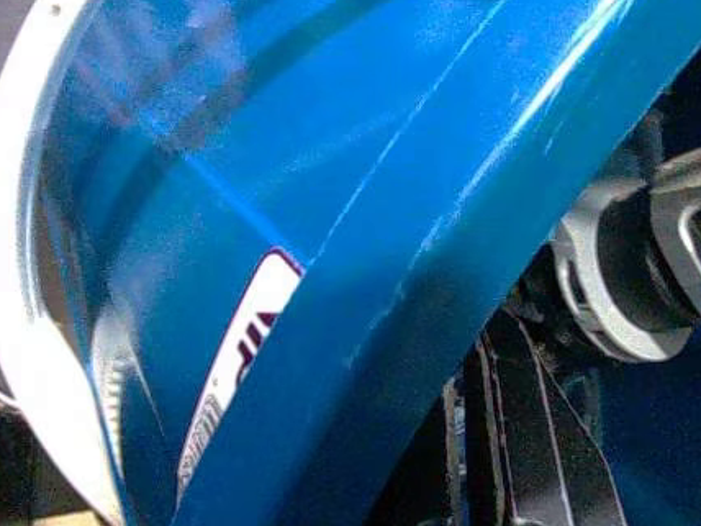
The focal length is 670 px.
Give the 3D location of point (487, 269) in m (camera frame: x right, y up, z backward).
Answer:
(0.014, -0.001, -0.067)

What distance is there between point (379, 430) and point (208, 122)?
3.57 inches

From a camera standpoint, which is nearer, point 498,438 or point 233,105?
point 498,438

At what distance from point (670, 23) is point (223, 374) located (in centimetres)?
7.0

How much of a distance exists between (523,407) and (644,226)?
14.6 cm

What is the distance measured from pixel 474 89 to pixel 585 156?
13mm

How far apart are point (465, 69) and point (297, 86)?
5.5cm

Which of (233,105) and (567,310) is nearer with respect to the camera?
(233,105)

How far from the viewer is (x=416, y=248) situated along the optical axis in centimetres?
6.5

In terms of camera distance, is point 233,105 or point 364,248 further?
point 233,105

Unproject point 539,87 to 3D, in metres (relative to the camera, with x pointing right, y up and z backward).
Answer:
(0.019, 0.017, -0.065)

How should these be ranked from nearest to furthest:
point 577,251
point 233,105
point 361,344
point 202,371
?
1. point 361,344
2. point 202,371
3. point 233,105
4. point 577,251

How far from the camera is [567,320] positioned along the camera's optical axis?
0.713ft

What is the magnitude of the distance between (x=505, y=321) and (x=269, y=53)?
0.08 metres

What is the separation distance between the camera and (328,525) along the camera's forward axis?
0.07 metres

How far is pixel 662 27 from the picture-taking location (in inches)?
2.60

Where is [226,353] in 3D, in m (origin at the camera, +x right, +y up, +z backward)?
(-0.018, -0.013, -0.096)

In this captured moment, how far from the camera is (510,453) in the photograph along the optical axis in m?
0.07

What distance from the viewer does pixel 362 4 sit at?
123 millimetres

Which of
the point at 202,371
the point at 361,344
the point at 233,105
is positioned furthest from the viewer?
the point at 233,105

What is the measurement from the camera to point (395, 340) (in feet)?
0.21

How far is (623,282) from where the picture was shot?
0.21 metres

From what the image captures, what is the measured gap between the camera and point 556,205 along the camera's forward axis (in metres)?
0.07
